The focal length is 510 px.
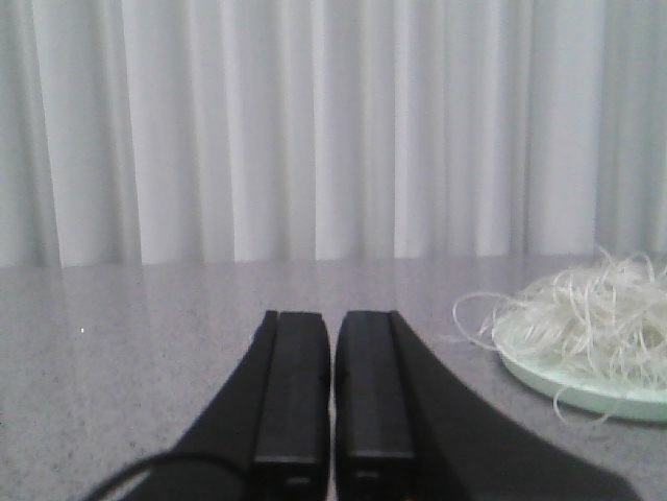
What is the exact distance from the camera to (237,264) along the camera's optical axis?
2.664 ft

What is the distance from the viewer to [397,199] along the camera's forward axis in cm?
80.0

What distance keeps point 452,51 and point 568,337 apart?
0.499 m

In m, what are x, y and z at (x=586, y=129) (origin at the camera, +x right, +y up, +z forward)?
(0.370, 0.143, 0.758)

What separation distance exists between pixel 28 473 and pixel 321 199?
0.556m

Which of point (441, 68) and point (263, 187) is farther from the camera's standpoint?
point (263, 187)

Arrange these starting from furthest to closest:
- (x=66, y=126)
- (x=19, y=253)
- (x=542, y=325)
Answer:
(x=19, y=253)
(x=66, y=126)
(x=542, y=325)

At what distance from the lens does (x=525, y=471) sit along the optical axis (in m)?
0.063

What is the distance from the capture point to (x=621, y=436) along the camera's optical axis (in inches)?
12.62

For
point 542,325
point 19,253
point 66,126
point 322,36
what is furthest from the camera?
point 19,253

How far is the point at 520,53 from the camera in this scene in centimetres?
75.3

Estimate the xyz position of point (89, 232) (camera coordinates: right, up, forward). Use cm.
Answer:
(-40.0, -0.8, 83.9)

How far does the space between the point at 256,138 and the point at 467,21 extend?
354 millimetres

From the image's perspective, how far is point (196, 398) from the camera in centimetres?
38.7

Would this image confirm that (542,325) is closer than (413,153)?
Yes

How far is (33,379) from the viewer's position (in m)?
0.432

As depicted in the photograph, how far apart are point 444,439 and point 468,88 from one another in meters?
0.756

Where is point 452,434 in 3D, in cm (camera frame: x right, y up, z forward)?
(1.6, -2.8, 7.1)

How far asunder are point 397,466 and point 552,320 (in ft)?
1.218

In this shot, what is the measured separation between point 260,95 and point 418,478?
2.478 ft

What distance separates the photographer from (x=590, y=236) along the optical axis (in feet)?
2.575

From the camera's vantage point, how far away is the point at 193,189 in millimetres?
829

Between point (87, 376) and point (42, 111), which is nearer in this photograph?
point (87, 376)
